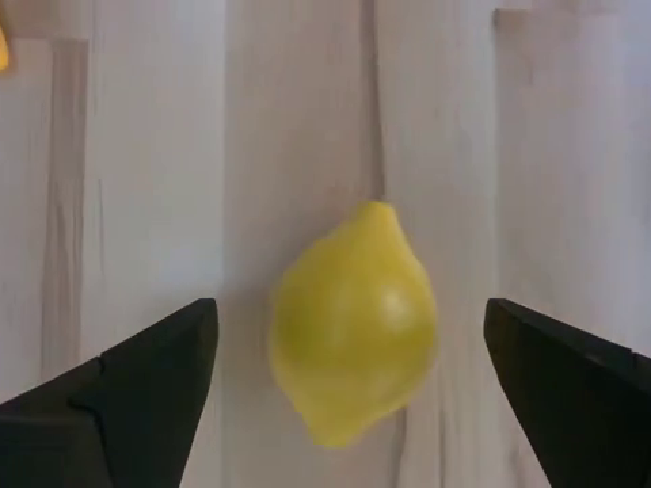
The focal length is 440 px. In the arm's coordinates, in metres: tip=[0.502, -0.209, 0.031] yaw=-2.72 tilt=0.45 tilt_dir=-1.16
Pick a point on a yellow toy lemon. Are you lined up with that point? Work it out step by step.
Yellow toy lemon: at (353, 323)
Going straight down, the gripper lands at: (363, 318)
Offset right in the picture: about -0.003 m
Offset up in the picture: about -0.001 m
Picture right, in the arm's axes = (cos(yaw), sin(yaw)) = (cos(-2.72), sin(-2.72)) = (-0.912, -0.409)
Picture up, in the arm's axes = (-sin(yaw), cos(yaw)) = (0.409, -0.912)
Move = offset right * picture right + offset up * picture up = -0.003 * (-0.912, -0.409) + (-0.001) * (0.409, -0.912) = (0.002, 0.002) m
New position = tip + move = (0.502, -0.209) + (0.002, 0.002) = (0.504, -0.207) m
Distance to move = sqrt(0.002^2 + 0.002^2) = 0.003 m
Lined up (within 0.02 m)? 0.003 < 0.02, so yes
